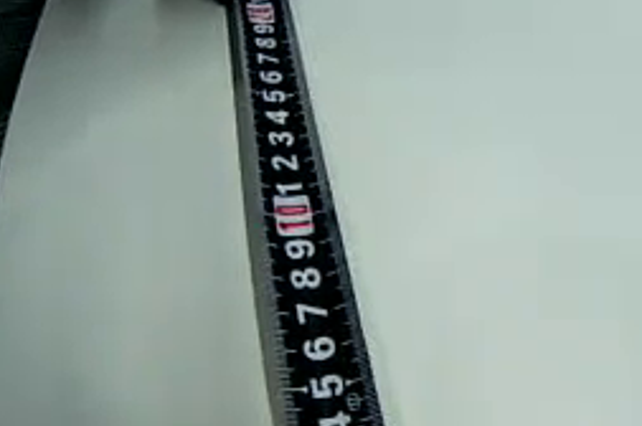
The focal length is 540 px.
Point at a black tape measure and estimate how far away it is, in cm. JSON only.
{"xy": [321, 379], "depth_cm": 12.8}
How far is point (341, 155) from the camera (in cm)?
17.4
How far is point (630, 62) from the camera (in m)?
0.194
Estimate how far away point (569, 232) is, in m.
0.163
